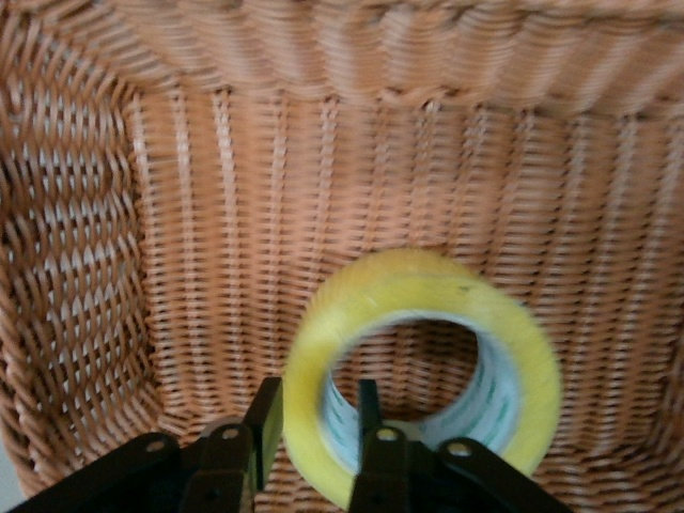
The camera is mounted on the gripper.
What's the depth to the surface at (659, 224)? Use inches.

~7.5 in

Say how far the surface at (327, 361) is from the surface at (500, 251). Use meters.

~0.101 m

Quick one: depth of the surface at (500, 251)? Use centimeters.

~19.8 cm

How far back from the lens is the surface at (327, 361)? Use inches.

~6.2 in

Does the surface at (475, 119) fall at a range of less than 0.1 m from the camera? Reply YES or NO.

NO

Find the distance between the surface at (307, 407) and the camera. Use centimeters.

~16.2 cm

